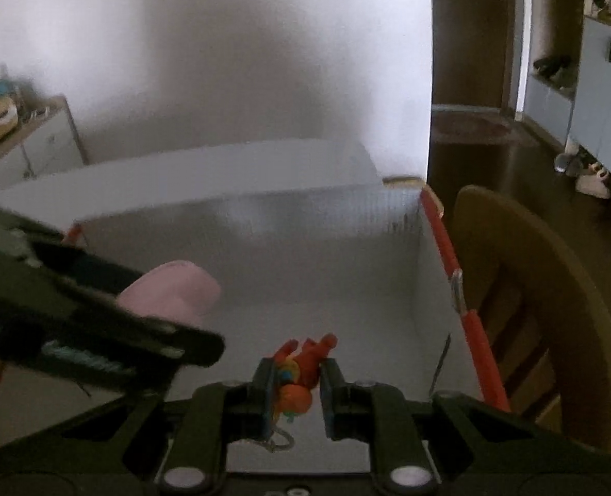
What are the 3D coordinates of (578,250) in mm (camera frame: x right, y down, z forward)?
(1222, -16, 1403)

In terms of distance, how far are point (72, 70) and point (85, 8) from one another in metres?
0.23

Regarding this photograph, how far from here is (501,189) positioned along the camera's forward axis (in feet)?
5.89

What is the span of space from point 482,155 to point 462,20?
1.05 meters

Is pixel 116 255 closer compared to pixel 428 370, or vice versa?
pixel 428 370

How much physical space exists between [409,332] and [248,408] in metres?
0.22

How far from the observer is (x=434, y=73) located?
2.44 metres

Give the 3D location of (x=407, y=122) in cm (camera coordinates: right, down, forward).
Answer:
(34.1, -42.8, 121.9)

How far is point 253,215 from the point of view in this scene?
274mm

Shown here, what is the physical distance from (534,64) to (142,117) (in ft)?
8.35

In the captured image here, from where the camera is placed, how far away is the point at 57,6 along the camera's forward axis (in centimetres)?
88.7

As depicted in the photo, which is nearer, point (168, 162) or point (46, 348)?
point (46, 348)

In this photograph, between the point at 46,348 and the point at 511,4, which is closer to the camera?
the point at 46,348

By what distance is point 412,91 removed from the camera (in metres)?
1.15

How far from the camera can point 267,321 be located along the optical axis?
310 mm

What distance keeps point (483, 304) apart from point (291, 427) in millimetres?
304

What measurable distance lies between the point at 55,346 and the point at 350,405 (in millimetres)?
92

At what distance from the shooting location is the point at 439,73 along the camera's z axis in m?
2.44

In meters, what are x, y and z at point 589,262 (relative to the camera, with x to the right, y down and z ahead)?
(1.230, 0.038, 1.333)

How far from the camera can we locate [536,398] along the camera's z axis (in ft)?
1.03

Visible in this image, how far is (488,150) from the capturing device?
2114 millimetres

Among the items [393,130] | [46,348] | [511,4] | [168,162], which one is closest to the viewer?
[46,348]

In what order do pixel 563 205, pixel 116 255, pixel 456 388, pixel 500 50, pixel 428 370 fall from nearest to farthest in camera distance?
pixel 456 388, pixel 428 370, pixel 116 255, pixel 563 205, pixel 500 50
